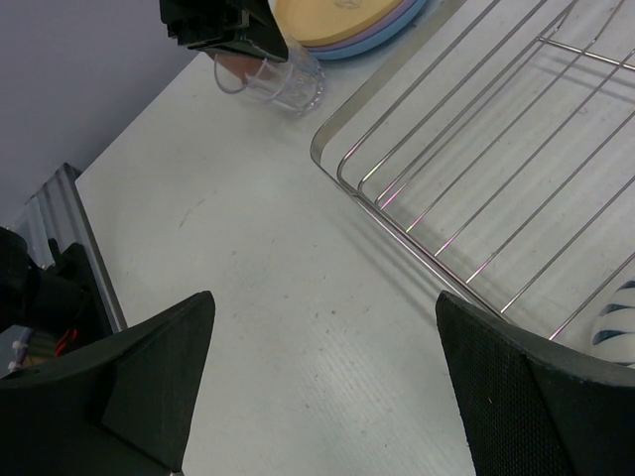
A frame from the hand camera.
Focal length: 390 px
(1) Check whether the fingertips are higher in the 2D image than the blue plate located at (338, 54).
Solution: no
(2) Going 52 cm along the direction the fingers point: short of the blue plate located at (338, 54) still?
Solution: no
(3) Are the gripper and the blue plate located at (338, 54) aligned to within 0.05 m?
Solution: no
